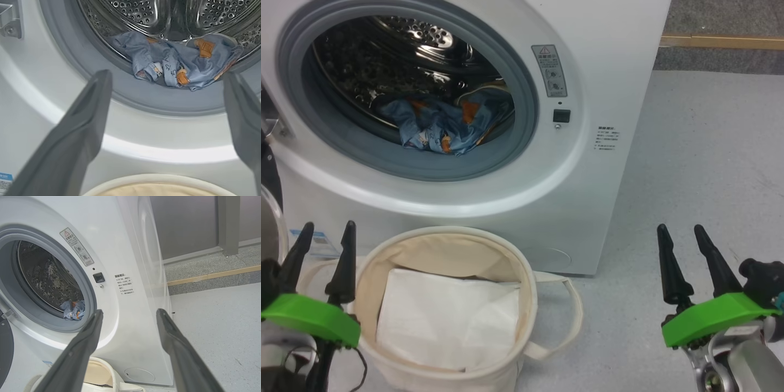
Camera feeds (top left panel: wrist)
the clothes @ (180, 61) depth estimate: 0.435 m
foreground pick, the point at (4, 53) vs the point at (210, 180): the point at (4, 53)
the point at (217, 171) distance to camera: 0.447 m
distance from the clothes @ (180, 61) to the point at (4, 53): 0.241 m
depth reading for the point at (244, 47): 0.422 m
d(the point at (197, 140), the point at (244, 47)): 0.162 m
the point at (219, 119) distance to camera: 0.406 m
